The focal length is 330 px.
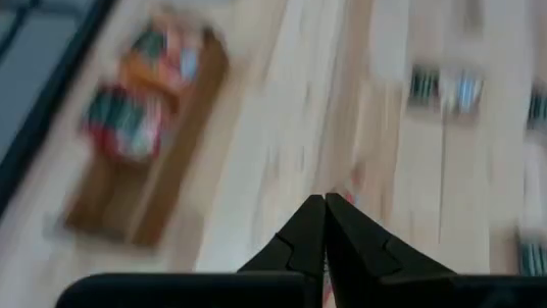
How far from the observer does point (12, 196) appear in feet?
1.244

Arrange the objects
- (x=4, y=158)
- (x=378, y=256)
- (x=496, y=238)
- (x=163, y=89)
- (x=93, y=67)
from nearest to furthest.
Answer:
(x=378, y=256)
(x=496, y=238)
(x=163, y=89)
(x=4, y=158)
(x=93, y=67)

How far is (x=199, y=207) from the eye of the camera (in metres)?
0.340

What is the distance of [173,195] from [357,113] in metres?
0.210

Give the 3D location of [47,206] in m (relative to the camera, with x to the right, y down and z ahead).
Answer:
(-0.241, 0.056, 0.368)

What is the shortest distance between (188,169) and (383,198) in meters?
0.203

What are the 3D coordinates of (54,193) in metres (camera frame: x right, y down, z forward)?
(-0.237, 0.043, 0.373)

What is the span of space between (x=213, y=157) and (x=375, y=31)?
242 millimetres

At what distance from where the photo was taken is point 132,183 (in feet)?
1.170

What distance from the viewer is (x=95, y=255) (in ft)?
1.111

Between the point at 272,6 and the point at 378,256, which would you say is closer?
the point at 378,256

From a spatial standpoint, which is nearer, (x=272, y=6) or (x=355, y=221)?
(x=355, y=221)

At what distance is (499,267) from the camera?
0.273 meters

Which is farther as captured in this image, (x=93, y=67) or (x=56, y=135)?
(x=93, y=67)

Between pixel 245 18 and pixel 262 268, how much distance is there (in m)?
0.417

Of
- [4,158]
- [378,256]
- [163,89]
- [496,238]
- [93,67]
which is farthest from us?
[93,67]

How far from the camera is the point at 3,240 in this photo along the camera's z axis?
0.361m

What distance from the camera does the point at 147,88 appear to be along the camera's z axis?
346 millimetres

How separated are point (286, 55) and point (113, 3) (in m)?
0.269

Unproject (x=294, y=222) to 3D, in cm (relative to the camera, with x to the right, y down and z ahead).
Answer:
(0.5, 1.7, 8.3)

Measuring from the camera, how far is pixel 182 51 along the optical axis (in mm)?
360

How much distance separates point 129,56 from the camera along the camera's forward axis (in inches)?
13.25

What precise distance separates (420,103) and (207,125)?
23.4 centimetres
